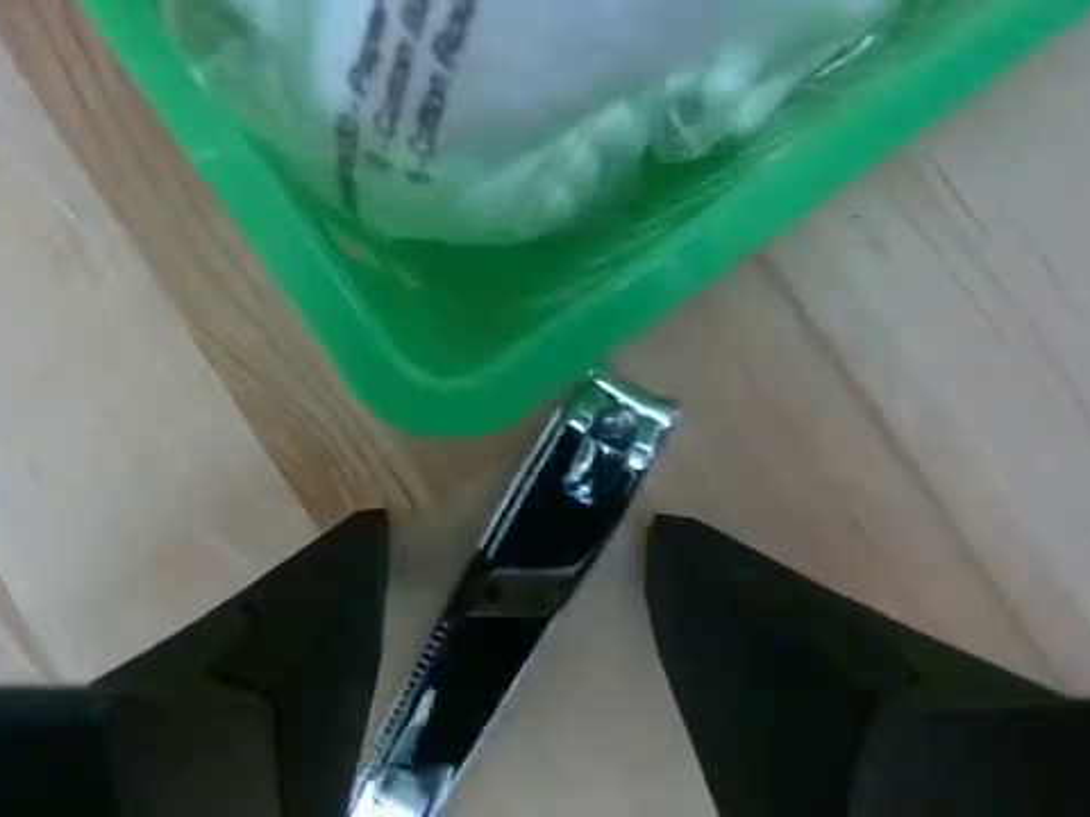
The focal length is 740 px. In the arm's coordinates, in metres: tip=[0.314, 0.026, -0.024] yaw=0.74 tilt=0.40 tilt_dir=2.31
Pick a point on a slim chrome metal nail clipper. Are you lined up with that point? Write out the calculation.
Slim chrome metal nail clipper: pixel (514, 577)
Spot straight below the gripper: (520, 536)
Offset right in the picture ≈ -0.002 m
Offset up in the picture ≈ -0.005 m
Picture right, in the arm's axes = (cos(yaw), sin(yaw)) = (cos(0.74), sin(0.74)) = (0.738, 0.674)
Picture up, in the arm's axes = (-sin(yaw), cos(yaw)) = (-0.674, 0.738)
Move = offset right * picture right + offset up * picture up = -0.002 * (0.738, 0.674) + (-0.005) * (-0.674, 0.738) = (0.002, -0.005) m
Target = tip + move = (0.314, 0.026) + (0.002, -0.005) = (0.316, 0.021) m
Distance to move = sqrt(0.002^2 + (-0.005)^2) = 0.005 m
Lined up (within 0.02 m)? 0.005 < 0.02, so yes
